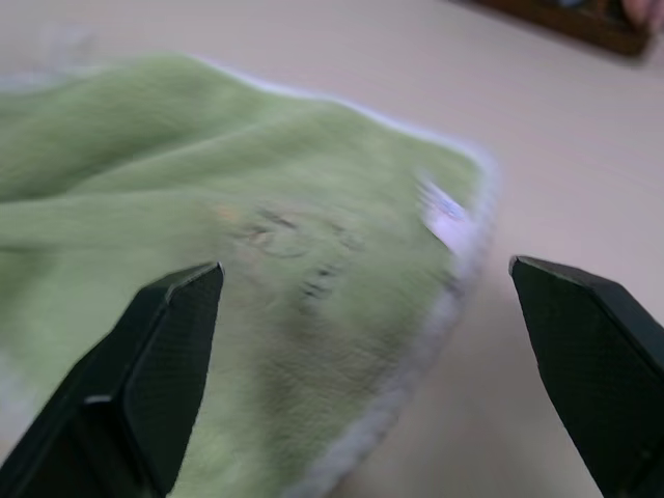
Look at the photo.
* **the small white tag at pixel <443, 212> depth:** 0.179 m
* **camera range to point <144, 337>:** 0.063 m
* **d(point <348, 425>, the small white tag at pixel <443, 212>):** 0.100 m
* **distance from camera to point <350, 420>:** 0.122 m
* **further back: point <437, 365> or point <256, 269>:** point <256, 269>
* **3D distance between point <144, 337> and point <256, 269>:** 0.093 m
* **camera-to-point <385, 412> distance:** 0.123 m
